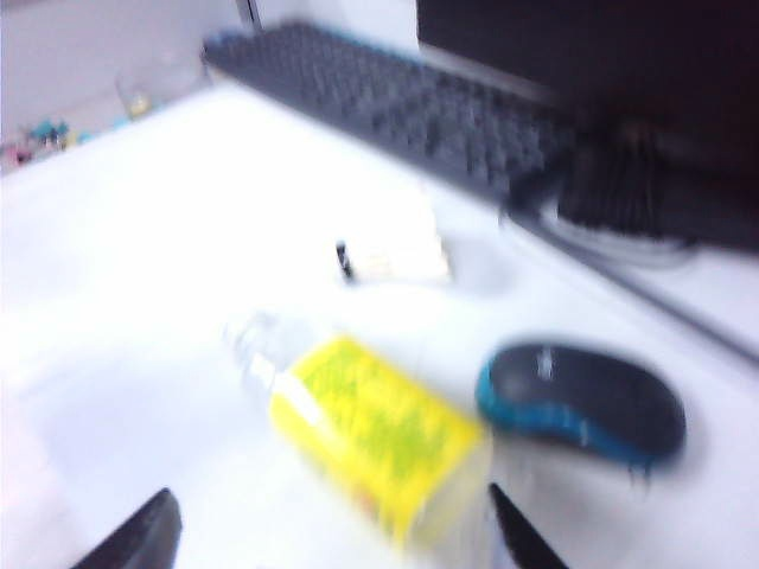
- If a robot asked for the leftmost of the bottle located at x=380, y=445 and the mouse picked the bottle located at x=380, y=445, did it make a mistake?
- no
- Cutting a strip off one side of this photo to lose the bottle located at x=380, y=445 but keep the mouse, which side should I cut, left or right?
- left
